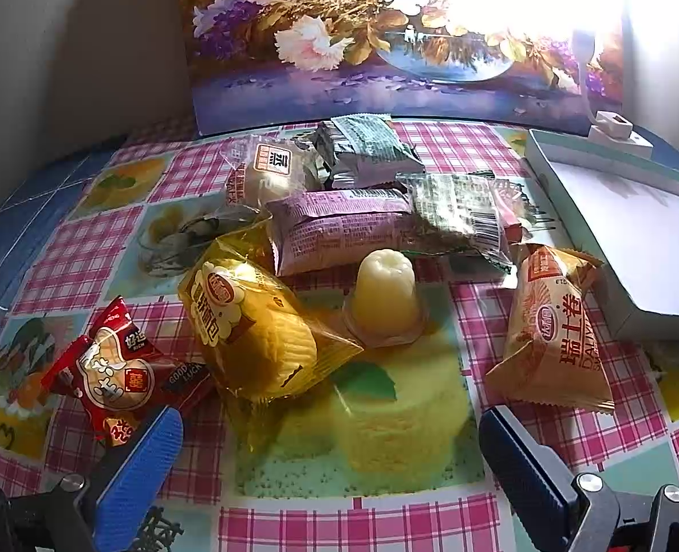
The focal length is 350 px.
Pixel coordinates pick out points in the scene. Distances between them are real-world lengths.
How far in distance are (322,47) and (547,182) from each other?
0.939 feet

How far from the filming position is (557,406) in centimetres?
14.8

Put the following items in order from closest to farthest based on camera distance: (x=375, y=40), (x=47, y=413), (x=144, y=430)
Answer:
(x=144, y=430), (x=47, y=413), (x=375, y=40)

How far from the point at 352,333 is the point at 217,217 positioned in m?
0.159

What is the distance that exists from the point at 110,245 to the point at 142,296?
9.3 cm

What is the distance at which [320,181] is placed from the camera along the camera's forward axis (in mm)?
262

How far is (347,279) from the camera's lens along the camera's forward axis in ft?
0.716

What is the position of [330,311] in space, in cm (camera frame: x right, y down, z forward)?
(-0.5, 2.0, 20.2)

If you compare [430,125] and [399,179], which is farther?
[430,125]

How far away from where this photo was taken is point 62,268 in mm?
253

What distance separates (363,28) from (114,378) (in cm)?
41.6

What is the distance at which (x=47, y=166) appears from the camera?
0.482 meters

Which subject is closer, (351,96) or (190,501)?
(190,501)

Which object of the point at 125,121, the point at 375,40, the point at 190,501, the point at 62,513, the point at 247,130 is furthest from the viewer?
the point at 125,121

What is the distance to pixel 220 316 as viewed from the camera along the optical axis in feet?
0.472

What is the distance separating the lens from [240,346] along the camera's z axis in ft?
0.450

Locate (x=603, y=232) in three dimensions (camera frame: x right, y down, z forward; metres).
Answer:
(0.224, -0.042, 0.235)

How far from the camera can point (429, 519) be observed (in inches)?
4.71

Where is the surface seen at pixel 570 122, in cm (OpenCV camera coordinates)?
(31.9, -22.0, 37.7)

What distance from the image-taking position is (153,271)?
0.781 ft

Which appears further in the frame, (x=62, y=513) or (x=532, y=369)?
(x=532, y=369)

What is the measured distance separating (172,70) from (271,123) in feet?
0.724

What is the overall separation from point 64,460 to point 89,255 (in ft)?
0.624
